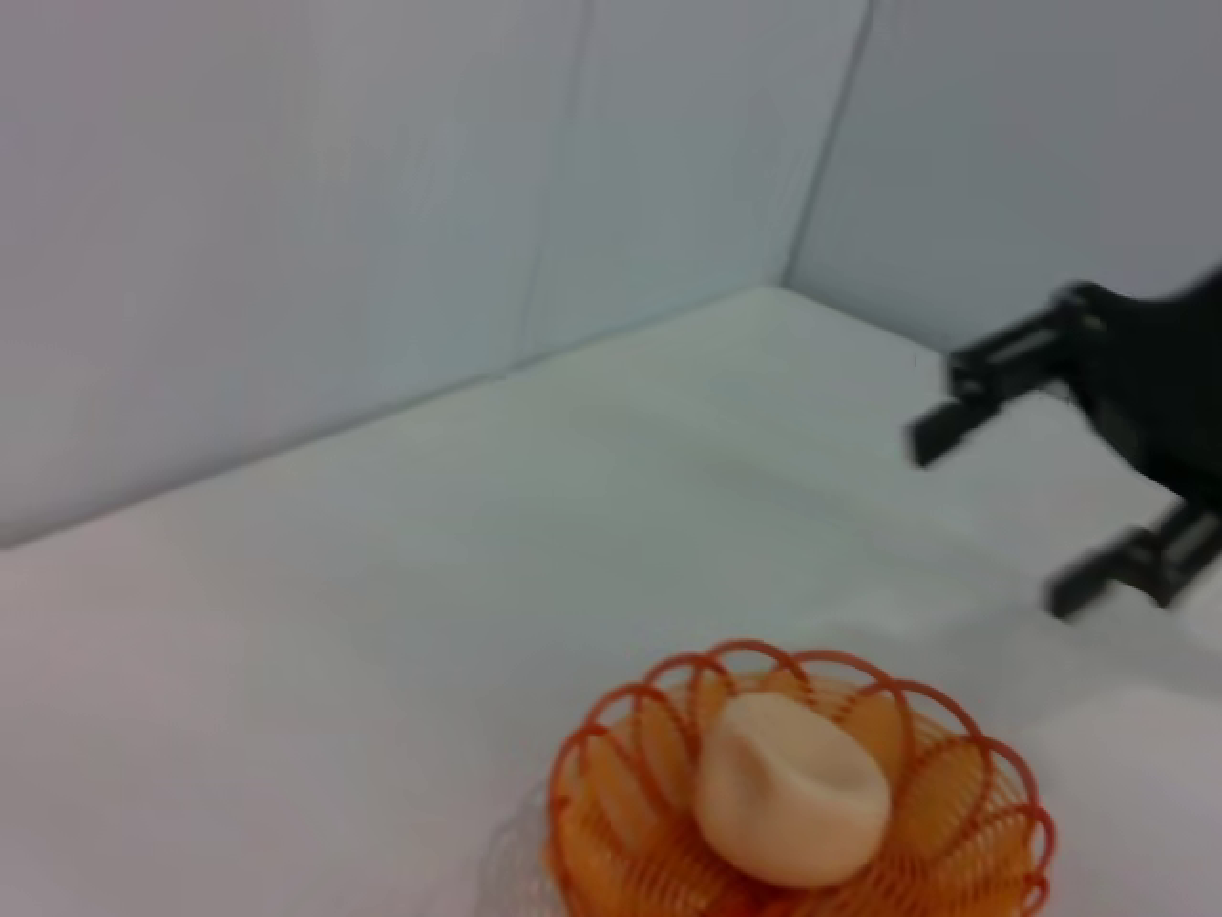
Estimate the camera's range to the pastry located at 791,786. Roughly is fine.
331 mm
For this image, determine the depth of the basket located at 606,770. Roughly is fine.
341 mm
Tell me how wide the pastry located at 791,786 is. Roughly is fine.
58 mm
